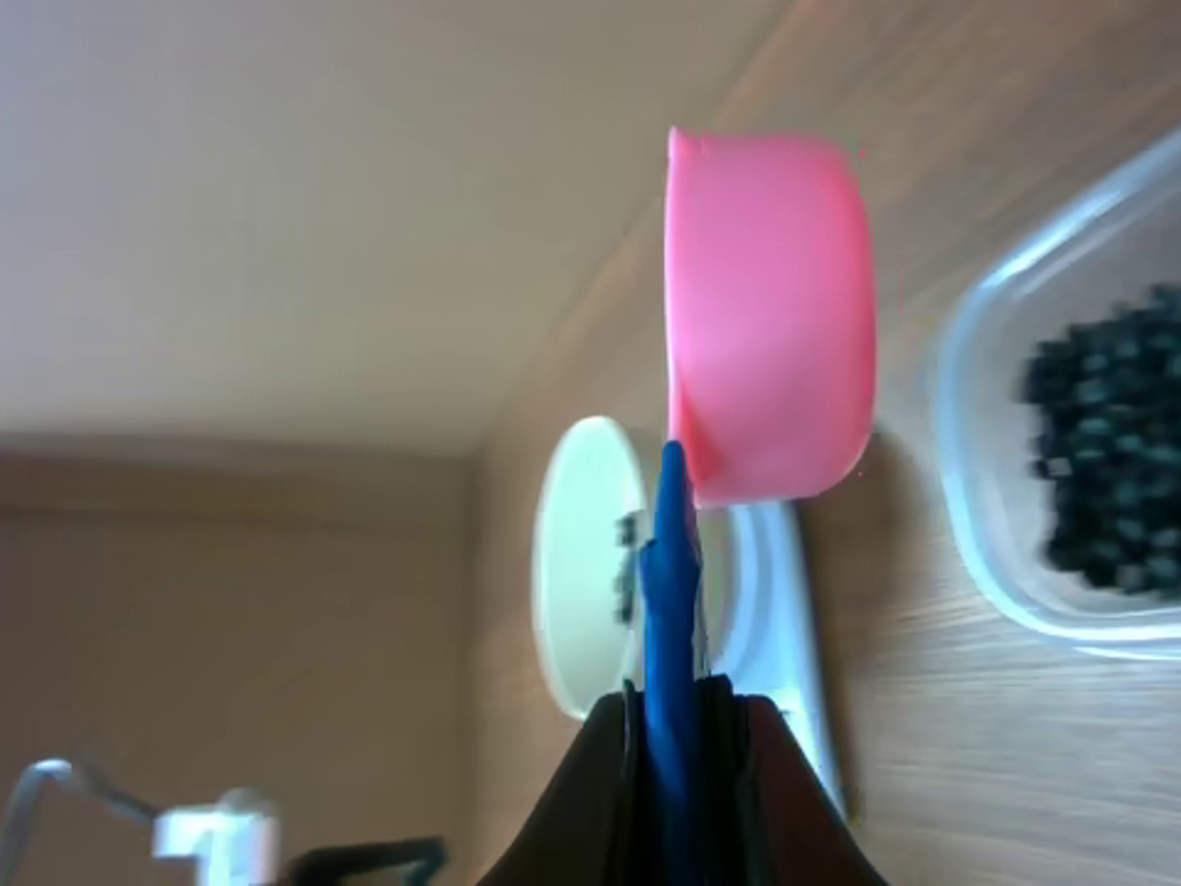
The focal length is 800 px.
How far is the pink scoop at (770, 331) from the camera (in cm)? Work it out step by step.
Real size ≈ 6.3 cm
Edge pixels: (764, 136), (776, 497)
Apparent size = √((776 − 764)² + (497 − 136)²) = 361 px
Distance = focal length × real size / apparent size = 800 × 6.3 / 361 = 14.0 cm
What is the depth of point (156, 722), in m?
0.97
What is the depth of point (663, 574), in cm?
8.7
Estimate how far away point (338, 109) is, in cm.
54.8
